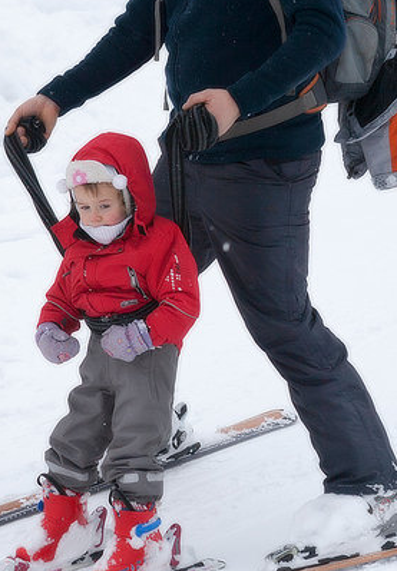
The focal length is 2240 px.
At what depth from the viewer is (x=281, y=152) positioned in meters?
6.14

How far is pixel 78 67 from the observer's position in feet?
23.0

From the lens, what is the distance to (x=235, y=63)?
19.9 ft

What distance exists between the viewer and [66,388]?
10.00 metres

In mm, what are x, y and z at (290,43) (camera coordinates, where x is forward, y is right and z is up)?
(5549, 227, 599)

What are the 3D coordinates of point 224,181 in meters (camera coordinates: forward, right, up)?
(6.21, 0.07, 0.29)

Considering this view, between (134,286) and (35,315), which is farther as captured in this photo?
(35,315)

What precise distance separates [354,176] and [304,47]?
1278 millimetres

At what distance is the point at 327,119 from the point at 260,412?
8881 mm

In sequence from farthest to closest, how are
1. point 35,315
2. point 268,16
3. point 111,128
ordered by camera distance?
point 111,128 > point 35,315 > point 268,16

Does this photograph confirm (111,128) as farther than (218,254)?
Yes

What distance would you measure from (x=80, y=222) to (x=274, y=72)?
3.67ft

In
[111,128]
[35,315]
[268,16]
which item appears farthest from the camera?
[111,128]

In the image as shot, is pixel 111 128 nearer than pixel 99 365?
No

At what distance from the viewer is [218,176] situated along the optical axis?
6234mm

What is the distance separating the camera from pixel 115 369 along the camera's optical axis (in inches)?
253

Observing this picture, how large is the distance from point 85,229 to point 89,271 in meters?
0.12

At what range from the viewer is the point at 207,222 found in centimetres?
640

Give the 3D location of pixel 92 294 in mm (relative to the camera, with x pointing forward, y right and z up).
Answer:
(6464, -306, -25)

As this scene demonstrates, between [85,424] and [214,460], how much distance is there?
1.88 meters

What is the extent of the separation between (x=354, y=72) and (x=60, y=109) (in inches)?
51.7

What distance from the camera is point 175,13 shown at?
20.9ft

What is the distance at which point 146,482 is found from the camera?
628 cm
